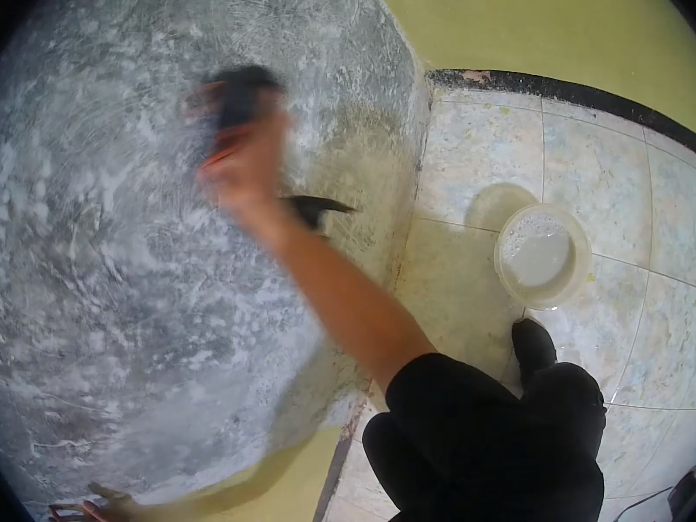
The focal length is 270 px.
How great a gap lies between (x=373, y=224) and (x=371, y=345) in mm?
341

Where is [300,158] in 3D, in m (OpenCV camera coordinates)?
(-0.068, -0.147, 0.359)

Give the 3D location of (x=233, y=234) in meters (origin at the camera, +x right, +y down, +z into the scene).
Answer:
(-0.138, -0.032, 0.301)

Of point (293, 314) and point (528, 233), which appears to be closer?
point (293, 314)

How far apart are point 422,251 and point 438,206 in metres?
0.136

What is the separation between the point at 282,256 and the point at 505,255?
1.524 ft

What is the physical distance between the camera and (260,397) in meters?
0.391

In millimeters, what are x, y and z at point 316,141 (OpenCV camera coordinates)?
(-49, -181, 374)

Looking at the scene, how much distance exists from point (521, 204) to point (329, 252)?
1.925 feet

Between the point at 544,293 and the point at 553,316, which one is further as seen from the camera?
the point at 553,316

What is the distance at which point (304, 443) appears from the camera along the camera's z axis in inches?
21.78

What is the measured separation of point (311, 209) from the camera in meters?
0.308

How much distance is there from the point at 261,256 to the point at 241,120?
179mm

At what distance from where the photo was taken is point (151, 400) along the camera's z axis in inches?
8.86

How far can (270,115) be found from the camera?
26.9 centimetres

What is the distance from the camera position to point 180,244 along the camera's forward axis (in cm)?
24.1

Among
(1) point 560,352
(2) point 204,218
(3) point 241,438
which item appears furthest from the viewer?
(1) point 560,352

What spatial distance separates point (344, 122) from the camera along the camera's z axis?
0.412 meters

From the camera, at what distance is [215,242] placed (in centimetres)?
28.0

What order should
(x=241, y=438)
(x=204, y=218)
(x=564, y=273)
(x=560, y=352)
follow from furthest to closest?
(x=560, y=352) → (x=564, y=273) → (x=241, y=438) → (x=204, y=218)

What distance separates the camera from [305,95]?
327 millimetres

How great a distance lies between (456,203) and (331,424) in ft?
2.326
